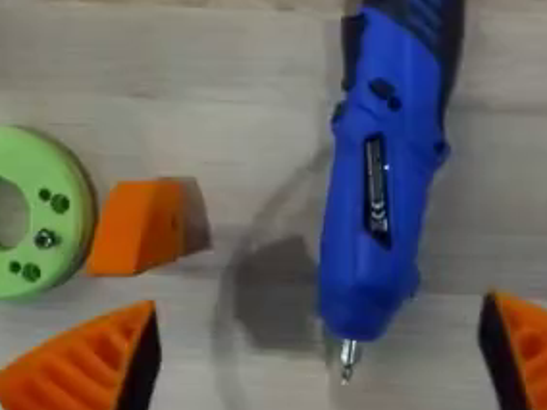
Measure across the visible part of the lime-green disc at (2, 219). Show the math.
True size ~ 8.6 cm
Edges: (2, 128), (2, 299)
Size in pixels = 299 - 128 = 171 px
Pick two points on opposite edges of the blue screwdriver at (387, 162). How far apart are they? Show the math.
True size ~ 4.9 cm
Edges: (335, 156), (439, 168)
Size in pixels = sqrt((439 - 335)**2 + (168 - 156)**2) = 105 px
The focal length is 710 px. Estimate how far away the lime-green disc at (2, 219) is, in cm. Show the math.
Depth = focal length * true size / size in pixels = 710 * 8.6 / 171 = 35.7 cm
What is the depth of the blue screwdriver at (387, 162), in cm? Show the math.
Depth = focal length * true size / size in pixels = 710 * 4.9 / 105 = 33.1 cm
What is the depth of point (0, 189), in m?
0.37
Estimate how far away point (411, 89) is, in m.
0.31
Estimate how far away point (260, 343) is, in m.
0.37
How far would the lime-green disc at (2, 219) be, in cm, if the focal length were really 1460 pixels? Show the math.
Depth = focal length * true size / size in pixels = 1460 * 8.6 / 171 = 73.4 cm
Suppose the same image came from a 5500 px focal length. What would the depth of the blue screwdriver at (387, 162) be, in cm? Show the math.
Depth = focal length * true size / size in pixels = 5500 * 4.9 / 105 = 256.7 cm
